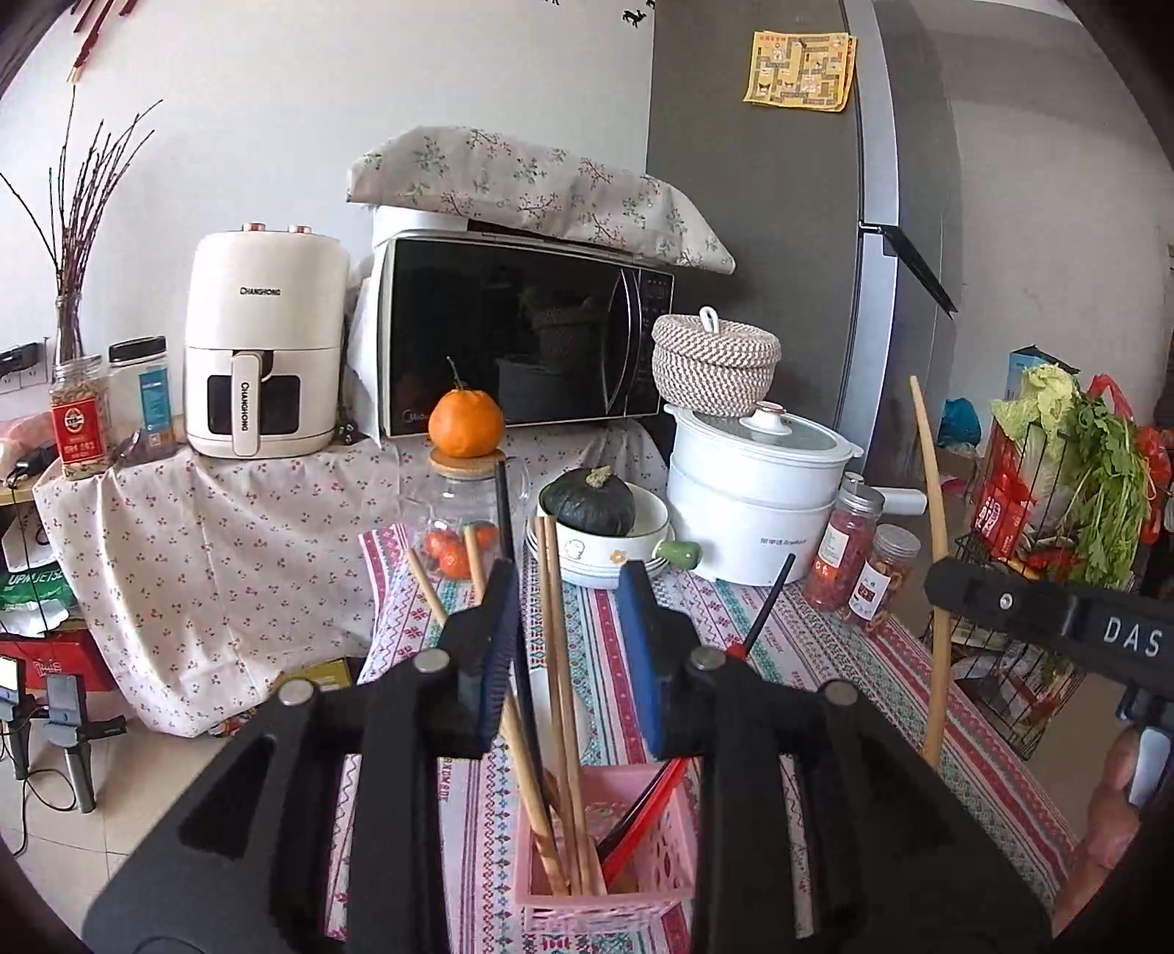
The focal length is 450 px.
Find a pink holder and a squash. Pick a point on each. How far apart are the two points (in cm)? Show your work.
Pink holder: pixel (674, 842), depth ≈ 14.4 cm
Squash: pixel (588, 498), depth ≈ 46.6 cm
Difference in the image plane ≈ 13.5 cm
Depth difference = 46.6 − 14.4 = 32.2 cm
Straight-line distance = √(difference in the image plane² + depth difference²) = √(13.5² + 32.2²) = 34.9 cm
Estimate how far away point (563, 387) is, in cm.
64.9
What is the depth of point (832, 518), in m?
0.445
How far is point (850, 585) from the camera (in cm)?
42.9
